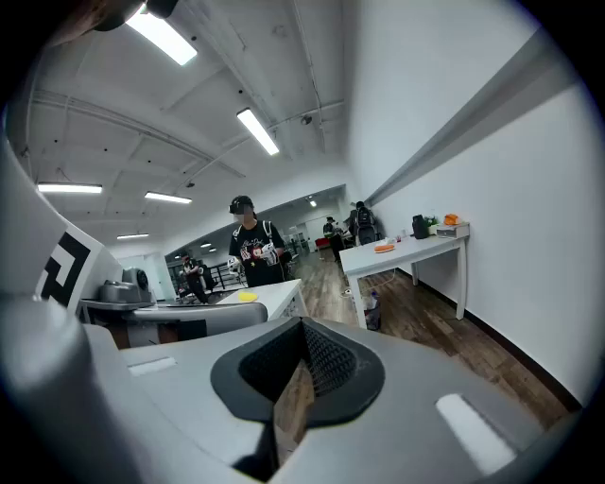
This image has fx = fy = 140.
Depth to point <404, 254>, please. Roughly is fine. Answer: The depth is 86 cm.
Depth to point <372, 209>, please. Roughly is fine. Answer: The depth is 298 cm.
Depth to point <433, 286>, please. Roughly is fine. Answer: The depth is 128 cm.
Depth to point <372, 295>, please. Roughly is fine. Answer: The depth is 133 cm.
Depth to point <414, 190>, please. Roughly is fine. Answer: The depth is 132 cm.
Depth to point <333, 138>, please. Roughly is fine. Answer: The depth is 289 cm.
